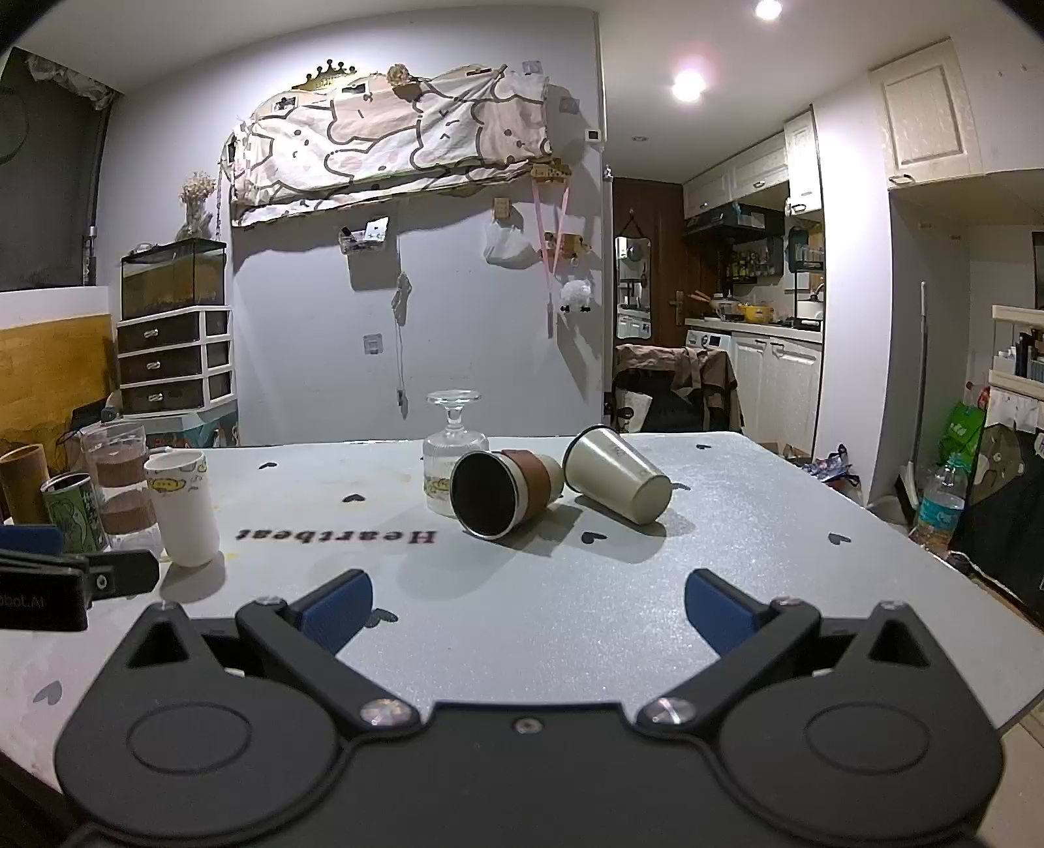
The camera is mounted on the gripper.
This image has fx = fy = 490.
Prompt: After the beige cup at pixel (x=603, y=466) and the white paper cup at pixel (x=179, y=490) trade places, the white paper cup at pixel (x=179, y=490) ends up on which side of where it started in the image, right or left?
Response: right

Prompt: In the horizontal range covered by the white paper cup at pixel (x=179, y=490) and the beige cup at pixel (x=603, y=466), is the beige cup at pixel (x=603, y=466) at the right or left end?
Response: right

